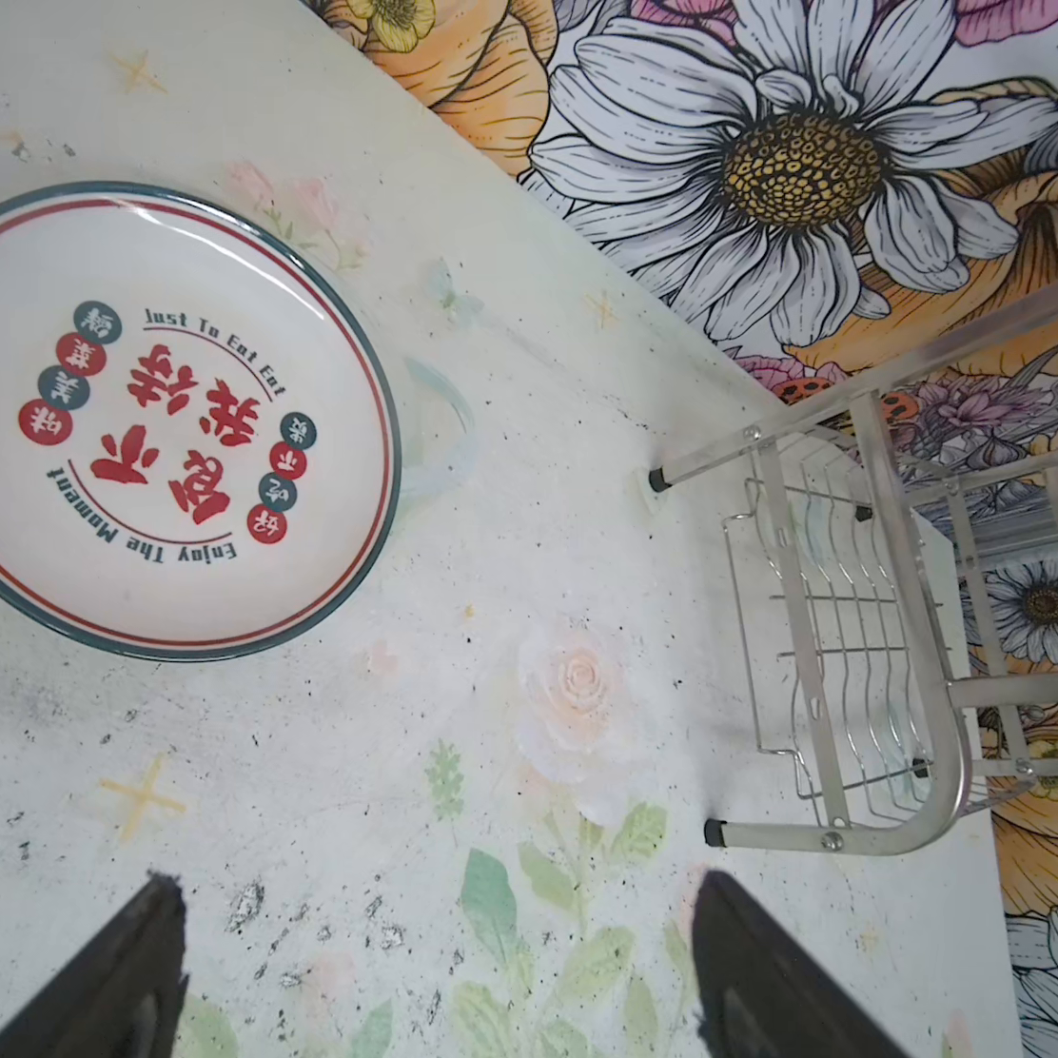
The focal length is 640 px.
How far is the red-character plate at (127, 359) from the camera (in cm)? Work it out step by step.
Physical size ≈ 19.7 cm
Edge pixels: (41, 621), (246, 223)
Size in pixels = √((246 - 41)² + (621 - 223)²) = 448 px
Distance from the camera = focal length × physical size / size in pixels = 640 × 19.7 / 448 = 28.1 cm
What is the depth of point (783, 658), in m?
0.51
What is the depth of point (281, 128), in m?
0.37
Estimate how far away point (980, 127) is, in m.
0.40
